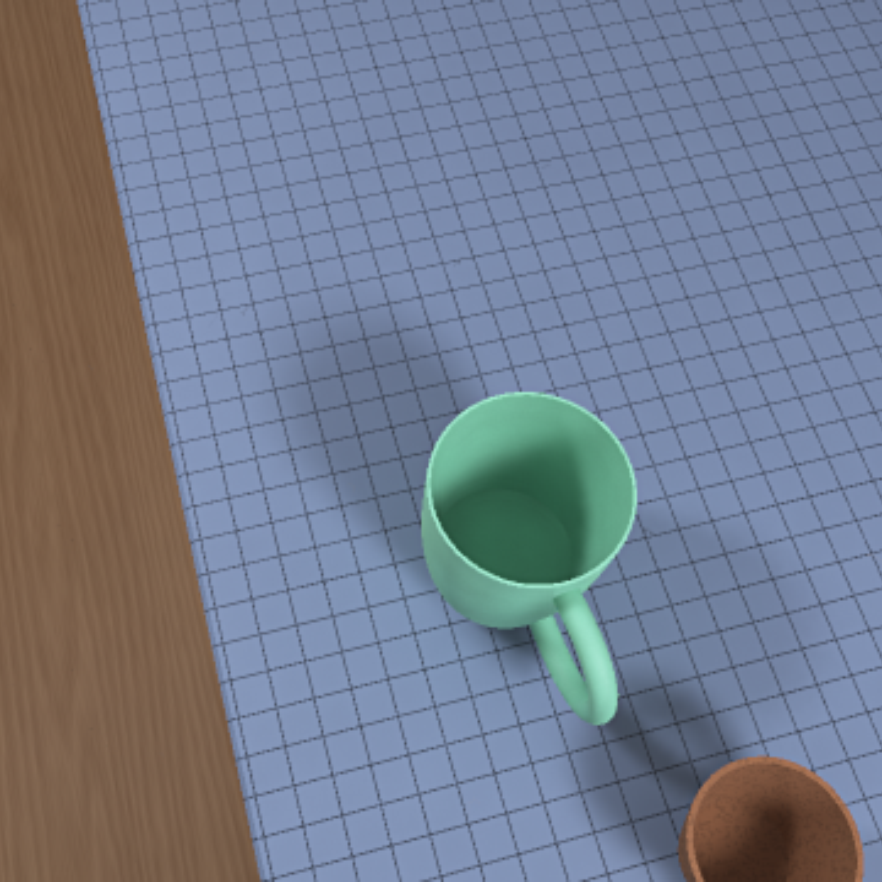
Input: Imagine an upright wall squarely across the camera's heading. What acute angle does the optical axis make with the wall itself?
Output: about 24°
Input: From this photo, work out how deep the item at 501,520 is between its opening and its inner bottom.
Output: about 7.5 centimeters
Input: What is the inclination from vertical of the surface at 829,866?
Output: about 12°
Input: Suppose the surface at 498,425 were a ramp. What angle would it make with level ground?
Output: about 89°
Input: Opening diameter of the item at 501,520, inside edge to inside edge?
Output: about 6.9 centimeters
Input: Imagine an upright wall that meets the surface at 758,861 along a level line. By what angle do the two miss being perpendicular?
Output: about 0°
